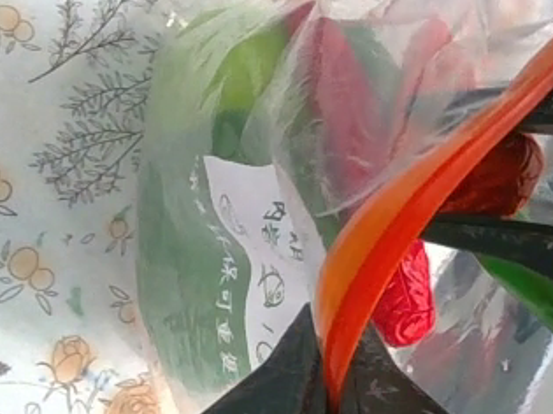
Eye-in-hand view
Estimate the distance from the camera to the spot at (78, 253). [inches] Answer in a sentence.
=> It's roughly 12.5 in from the lens.
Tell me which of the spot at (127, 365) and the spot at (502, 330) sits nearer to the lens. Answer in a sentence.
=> That's the spot at (127, 365).
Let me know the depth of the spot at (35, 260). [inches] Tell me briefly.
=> 12.0 in or so.
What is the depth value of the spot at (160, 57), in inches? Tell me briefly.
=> About 13.4 in.
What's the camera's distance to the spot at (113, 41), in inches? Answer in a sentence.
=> It's about 13.0 in away.
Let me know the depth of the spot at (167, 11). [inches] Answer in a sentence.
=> It's about 13.7 in away.
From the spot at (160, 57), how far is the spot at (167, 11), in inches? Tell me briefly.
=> Looks like 0.9 in.
